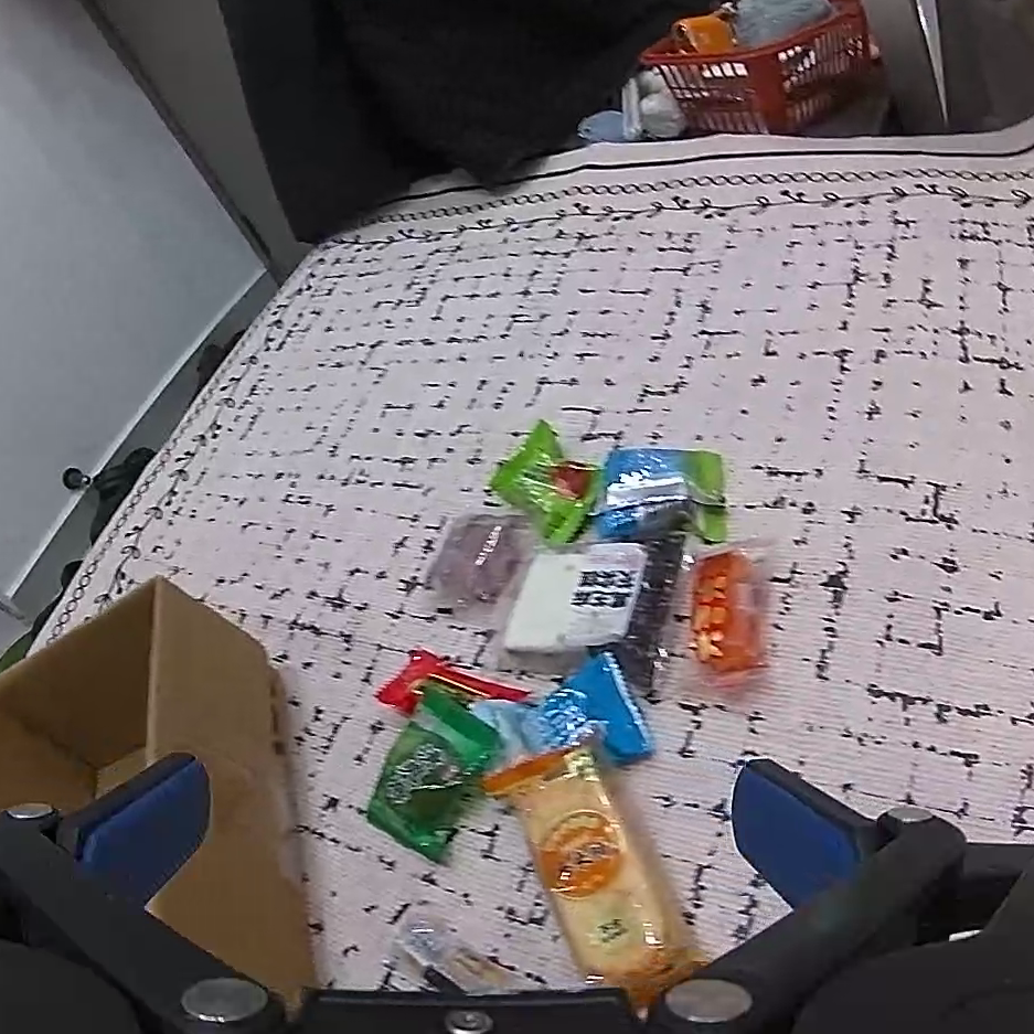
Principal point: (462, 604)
> How is the green snack packet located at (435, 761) positioned relative to the camera? Give its x, y, z in centimetres, where the axes are x forward, y right, z up.
(32.5, -1.3, -7.8)
> What are the coordinates, in centimetres, of the black coat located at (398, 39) in a camera-centered frame with axes x forward, y right, z up?
(55.6, -5.4, 41.8)
